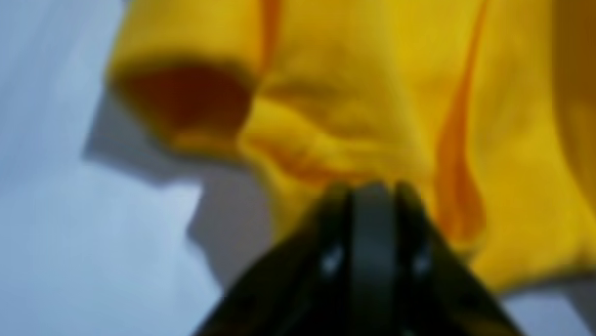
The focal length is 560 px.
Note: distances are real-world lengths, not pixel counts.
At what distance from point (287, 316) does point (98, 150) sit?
0.069 metres

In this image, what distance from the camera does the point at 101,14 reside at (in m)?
0.142

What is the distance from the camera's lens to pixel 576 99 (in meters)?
0.155

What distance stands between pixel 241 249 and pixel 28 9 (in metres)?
0.071

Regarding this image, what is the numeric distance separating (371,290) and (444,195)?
4.8 centimetres

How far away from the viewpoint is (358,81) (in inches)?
4.71

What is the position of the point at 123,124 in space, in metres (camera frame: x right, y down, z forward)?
(-0.039, -0.009, 0.135)

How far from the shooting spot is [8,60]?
0.134 m

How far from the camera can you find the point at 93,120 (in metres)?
0.134

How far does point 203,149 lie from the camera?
0.444ft

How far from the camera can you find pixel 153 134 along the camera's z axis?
0.443ft

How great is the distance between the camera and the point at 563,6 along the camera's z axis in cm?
15.5

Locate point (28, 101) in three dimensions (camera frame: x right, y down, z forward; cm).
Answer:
(-5.8, -1.3, 13.2)

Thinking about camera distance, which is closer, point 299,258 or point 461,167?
point 299,258

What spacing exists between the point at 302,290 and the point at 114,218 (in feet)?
0.188

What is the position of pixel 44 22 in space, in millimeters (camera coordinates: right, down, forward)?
(-56, -32, 138)

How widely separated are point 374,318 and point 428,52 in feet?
0.255

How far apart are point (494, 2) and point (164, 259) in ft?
0.360

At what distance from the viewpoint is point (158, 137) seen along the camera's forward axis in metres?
0.134
